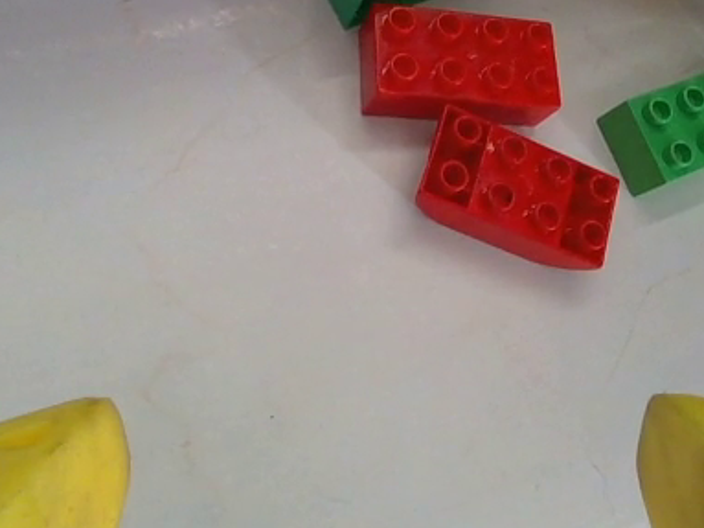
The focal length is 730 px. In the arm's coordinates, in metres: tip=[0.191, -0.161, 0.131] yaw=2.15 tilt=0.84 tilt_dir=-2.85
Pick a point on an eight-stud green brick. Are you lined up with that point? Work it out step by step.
Eight-stud green brick: pixel (669, 133)
Spot straight below the gripper: (255, 429)
Gap right in the image: about 0.133 m
Gap up in the image: about 0.094 m
Image right, in the arm's axes = (cos(yaw), sin(yaw)) = (cos(2.15), sin(2.15)) = (-0.547, 0.837)
Image up, in the arm's axes = (-sin(yaw), cos(yaw)) = (-0.837, -0.547)
Move = gap right * image right + gap up * image up = 0.133 * (-0.547, 0.837) + 0.094 * (-0.837, -0.547) = (-0.151, 0.060) m
Goal = tip + move = (0.191, -0.161) + (-0.151, 0.060) = (0.040, -0.101) m
Length of the move = sqrt((-0.151)^2 + 0.060^2) = 0.162 m
Lined up (within 0.02 m)? 0.162 >= 0.02, so no
